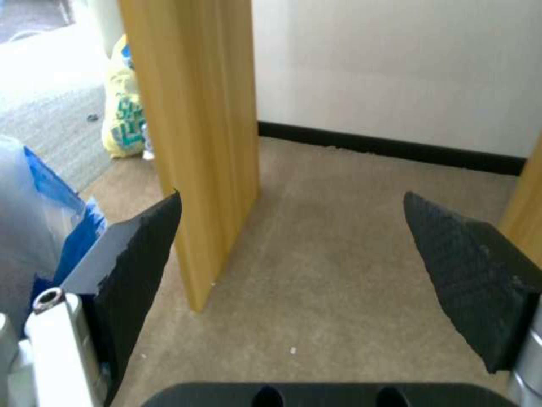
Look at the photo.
Question: Tell which is farther away: pixel x=82, y=42 or pixel x=123, y=212.
Answer: pixel x=82, y=42

Question: Tell which is farther away: pixel x=381, y=251 or pixel x=279, y=167.
Answer: pixel x=279, y=167

Question: Tell which is farther away: pixel x=104, y=31 or pixel x=89, y=187.
Answer: pixel x=104, y=31

